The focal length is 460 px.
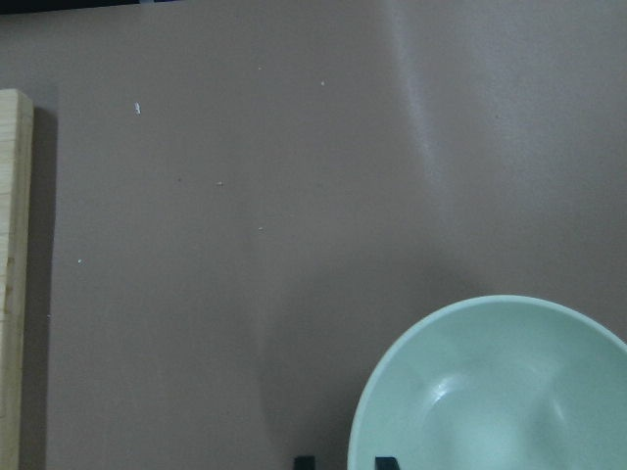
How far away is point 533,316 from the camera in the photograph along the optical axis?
19.5 cm

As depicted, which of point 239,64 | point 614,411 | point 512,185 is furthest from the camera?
point 239,64

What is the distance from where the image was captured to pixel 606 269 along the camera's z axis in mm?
253

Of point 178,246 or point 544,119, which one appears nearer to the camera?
point 178,246

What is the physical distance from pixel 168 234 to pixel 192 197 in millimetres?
26

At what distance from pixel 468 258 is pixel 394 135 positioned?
0.085 metres

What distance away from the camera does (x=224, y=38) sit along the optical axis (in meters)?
0.293

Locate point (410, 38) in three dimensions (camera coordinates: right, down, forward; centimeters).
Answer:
(6.3, -12.9, 29.4)

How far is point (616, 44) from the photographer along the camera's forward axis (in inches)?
11.57

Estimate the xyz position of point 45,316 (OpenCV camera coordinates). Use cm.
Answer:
(-14.3, 4.2, 24.3)

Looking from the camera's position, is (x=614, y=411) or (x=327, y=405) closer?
(x=614, y=411)

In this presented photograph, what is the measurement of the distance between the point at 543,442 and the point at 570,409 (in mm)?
21

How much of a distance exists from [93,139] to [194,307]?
4.75 inches

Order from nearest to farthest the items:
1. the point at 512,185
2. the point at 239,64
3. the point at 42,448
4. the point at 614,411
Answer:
1. the point at 614,411
2. the point at 42,448
3. the point at 512,185
4. the point at 239,64

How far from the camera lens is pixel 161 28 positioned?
0.295 meters

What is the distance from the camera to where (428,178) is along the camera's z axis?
10.52 inches

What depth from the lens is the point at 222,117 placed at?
0.278m

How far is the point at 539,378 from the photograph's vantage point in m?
0.210

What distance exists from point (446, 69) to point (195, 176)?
0.557 feet

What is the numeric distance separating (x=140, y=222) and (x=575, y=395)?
0.775 ft

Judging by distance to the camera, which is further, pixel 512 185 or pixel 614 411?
pixel 512 185

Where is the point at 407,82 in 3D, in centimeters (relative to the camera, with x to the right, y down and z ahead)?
(5.8, -9.7, 28.5)

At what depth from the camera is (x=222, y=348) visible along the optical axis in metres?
0.240
